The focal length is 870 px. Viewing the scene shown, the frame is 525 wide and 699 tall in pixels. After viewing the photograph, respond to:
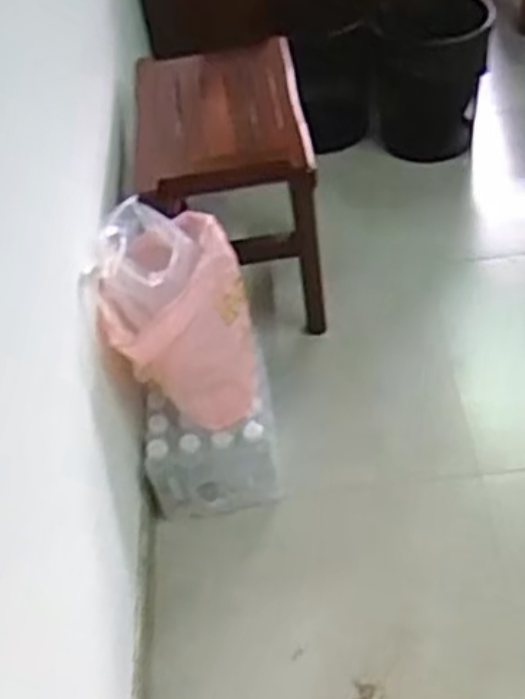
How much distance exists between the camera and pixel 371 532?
155.2 cm

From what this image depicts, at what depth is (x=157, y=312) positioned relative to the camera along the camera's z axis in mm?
1318

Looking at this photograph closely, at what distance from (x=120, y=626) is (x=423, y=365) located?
2.718ft

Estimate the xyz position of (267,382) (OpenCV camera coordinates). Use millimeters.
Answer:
(11, 68, 1745)

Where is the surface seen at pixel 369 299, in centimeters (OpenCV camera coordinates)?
(23.6, -10.8, 191.2)

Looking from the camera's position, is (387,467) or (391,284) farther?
(391,284)

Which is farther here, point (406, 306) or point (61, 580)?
point (406, 306)

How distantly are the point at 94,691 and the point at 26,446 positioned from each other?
0.402m

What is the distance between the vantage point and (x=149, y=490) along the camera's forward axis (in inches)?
57.98

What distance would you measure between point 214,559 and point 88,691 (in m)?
0.322

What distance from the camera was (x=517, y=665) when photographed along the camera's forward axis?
1352 mm

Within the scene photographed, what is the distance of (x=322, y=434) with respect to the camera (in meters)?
1.678

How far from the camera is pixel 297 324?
1859mm

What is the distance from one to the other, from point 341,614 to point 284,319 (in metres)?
0.666

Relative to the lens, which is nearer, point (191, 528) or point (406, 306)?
point (191, 528)

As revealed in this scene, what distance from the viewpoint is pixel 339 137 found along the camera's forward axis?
271.2cm

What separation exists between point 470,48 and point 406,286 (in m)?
0.547

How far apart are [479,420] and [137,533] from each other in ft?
2.331

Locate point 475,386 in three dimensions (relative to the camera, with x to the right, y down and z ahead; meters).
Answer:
(0.431, 0.076, 1.744)

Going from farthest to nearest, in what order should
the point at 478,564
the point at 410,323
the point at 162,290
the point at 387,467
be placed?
1. the point at 410,323
2. the point at 387,467
3. the point at 478,564
4. the point at 162,290

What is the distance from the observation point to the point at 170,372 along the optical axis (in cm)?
139.8

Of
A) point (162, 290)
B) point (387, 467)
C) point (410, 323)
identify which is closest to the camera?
point (162, 290)

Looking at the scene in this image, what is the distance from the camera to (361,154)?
7.018ft
